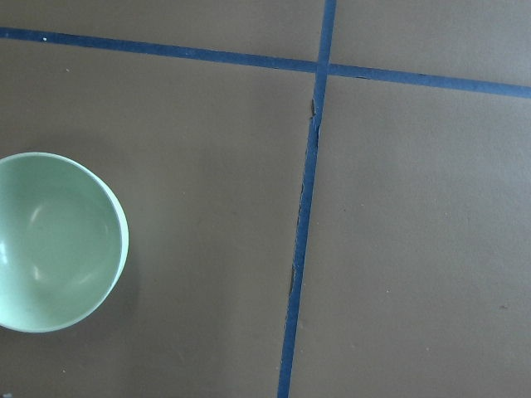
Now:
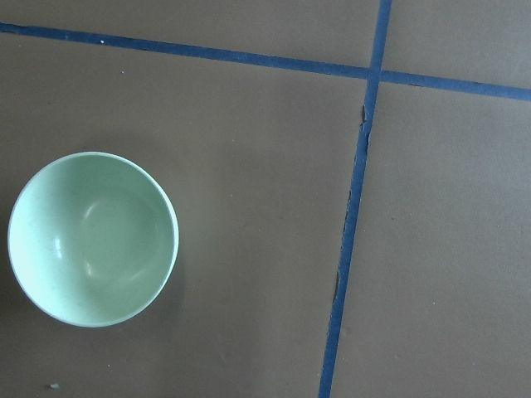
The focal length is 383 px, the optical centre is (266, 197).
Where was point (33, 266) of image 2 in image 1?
out of view
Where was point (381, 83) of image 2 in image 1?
[329, 76]
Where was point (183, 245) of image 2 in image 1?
[135, 245]
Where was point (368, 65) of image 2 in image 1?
[316, 59]
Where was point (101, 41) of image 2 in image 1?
[44, 39]
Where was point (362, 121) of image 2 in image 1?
[312, 114]
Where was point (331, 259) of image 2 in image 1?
[286, 252]
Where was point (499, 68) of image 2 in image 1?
[442, 59]
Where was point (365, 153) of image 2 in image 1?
[316, 146]
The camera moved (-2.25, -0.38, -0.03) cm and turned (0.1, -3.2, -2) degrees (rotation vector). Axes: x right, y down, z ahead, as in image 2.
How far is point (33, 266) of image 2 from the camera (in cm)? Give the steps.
In image 1: out of view, so can't triangulate
Estimated depth ≈ 31.4 cm
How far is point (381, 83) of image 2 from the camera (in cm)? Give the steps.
In image 1: (329, 76)
Lens distortion: small
Without the rotation = (329, 76) rotated by (-0.1, 3.2, 2) degrees = (355, 78)
Shift in x = 355 − 381 = -26 px
Pixels from centre = 355 − 266 = 89 px
Depth = (focal length × move right − pixels from centre × move ahead) ÷ shift = (383 × (-2.25) − 89 × (-0.03)) ÷ (-26) = (-861.75 − (-2.67)) ÷ (-26) = -859.08 ÷ (-26) = 33.0 cm
